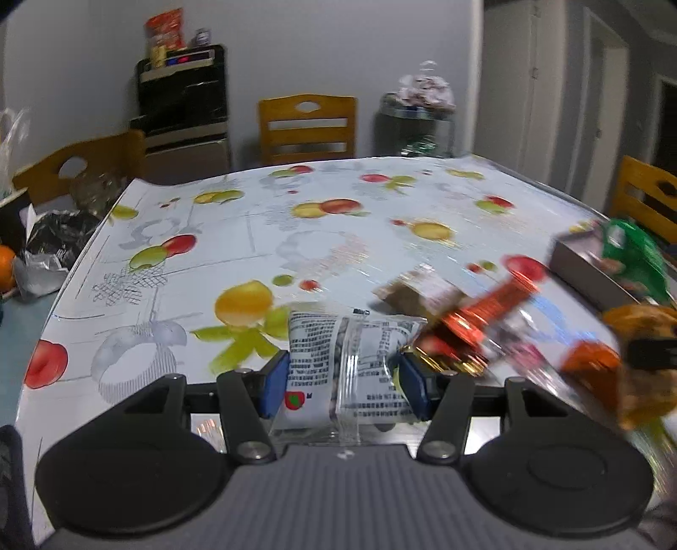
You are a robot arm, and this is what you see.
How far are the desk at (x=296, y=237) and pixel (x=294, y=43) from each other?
127.3 cm.
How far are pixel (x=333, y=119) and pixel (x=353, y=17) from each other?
55.5 cm.
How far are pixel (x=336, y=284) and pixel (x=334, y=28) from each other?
143.5 cm.
